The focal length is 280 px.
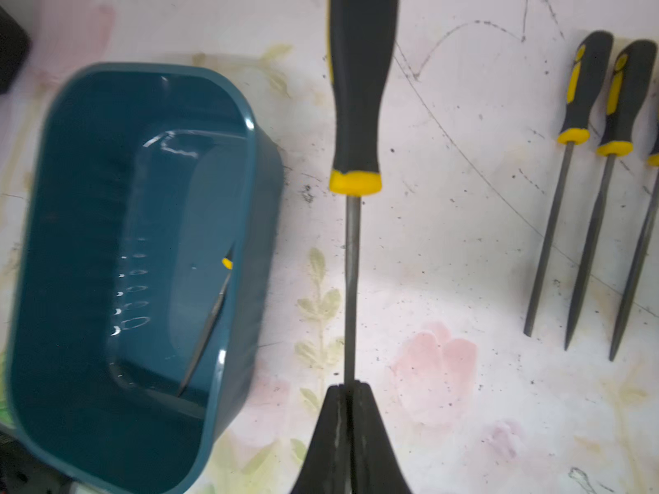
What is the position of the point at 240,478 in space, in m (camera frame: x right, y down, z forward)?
(-0.071, 0.173, 0.230)

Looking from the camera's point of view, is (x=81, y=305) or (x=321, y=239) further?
(x=81, y=305)

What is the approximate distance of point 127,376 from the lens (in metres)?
0.25

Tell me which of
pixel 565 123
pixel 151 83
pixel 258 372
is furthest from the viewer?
pixel 258 372

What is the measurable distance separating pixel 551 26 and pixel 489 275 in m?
0.16

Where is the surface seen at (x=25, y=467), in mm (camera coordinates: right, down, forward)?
(-281, 191, 278)

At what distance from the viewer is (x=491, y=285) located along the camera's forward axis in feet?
0.60

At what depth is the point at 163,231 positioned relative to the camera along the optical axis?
24.9cm

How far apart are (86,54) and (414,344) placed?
1.295 feet

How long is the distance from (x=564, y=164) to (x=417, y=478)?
0.720 feet

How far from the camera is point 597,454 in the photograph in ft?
0.54

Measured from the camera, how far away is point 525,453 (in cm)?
17.5

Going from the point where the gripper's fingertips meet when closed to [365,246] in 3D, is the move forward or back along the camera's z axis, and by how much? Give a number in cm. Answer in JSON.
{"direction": "forward", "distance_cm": 11.0}

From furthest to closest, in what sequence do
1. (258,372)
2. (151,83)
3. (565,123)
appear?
(258,372) > (151,83) > (565,123)

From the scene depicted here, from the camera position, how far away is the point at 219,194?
23.5 cm

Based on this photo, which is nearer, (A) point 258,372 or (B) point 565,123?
(B) point 565,123

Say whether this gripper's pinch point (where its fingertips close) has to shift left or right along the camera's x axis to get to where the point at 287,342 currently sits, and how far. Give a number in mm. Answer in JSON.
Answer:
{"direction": "left", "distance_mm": 38}

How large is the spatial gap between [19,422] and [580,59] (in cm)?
41.7

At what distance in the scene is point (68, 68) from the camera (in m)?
0.29

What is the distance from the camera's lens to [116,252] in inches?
9.97

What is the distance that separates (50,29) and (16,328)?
0.29 m

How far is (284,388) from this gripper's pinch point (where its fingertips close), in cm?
14.2

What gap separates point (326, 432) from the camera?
0.07 meters

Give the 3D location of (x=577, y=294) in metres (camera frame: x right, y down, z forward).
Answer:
(0.157, 0.028, 0.166)

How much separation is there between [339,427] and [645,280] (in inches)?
8.30

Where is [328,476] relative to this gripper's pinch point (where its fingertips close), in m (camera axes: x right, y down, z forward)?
(-0.006, -0.003, -0.035)

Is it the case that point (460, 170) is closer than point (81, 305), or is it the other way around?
point (460, 170)
